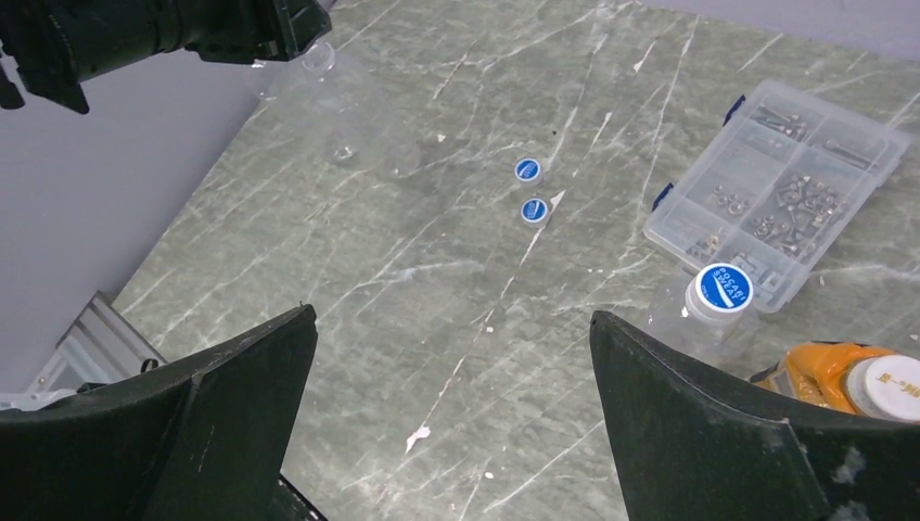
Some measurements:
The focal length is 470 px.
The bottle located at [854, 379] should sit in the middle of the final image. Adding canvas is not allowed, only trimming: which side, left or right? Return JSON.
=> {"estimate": "left"}
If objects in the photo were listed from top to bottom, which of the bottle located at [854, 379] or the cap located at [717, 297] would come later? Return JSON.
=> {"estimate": "the bottle"}
